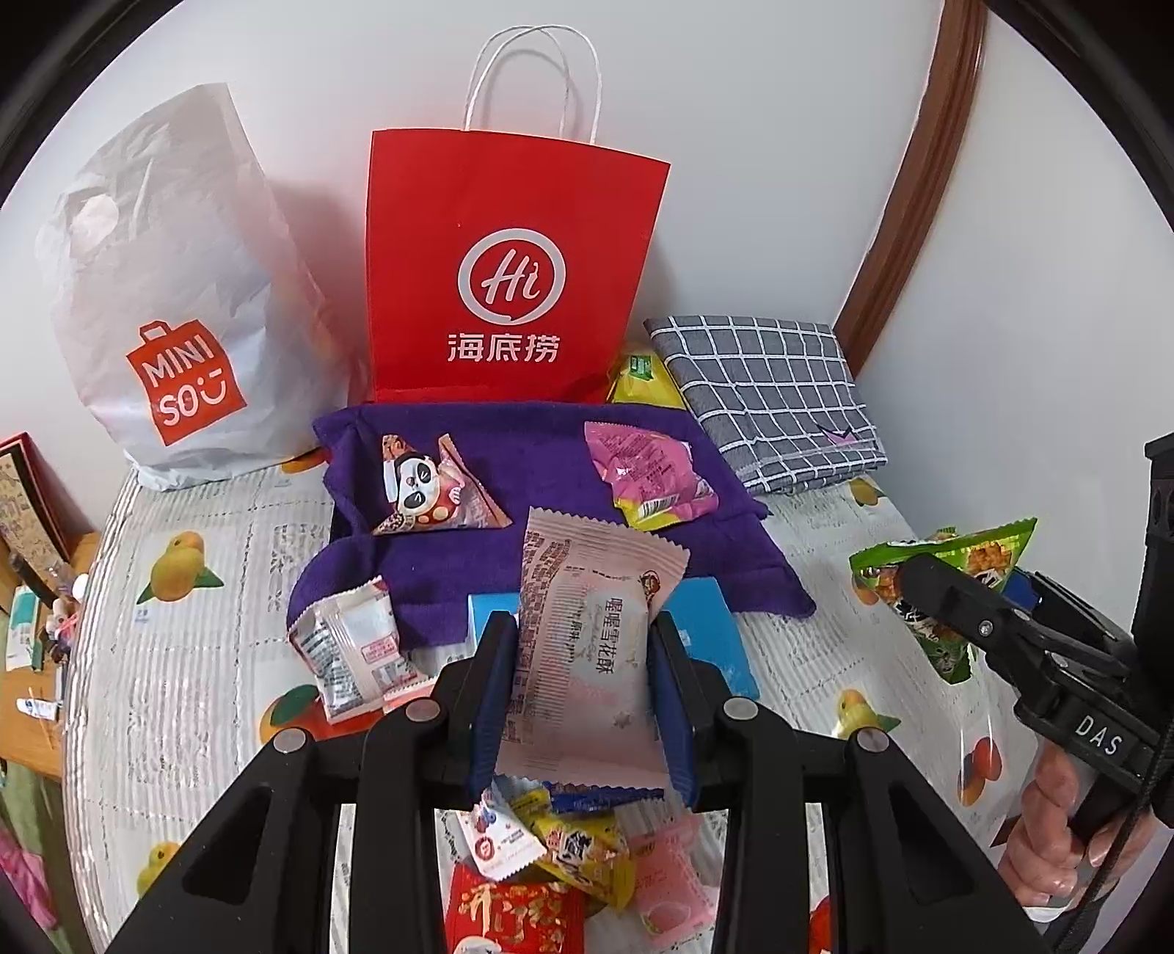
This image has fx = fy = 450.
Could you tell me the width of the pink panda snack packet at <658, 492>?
7.3 centimetres
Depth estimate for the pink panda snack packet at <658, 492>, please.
35.1 centimetres
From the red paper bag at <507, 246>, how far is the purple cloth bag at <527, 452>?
18.3 centimetres
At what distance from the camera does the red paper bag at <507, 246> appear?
29.3 centimetres
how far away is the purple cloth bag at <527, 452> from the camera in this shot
40.6 centimetres
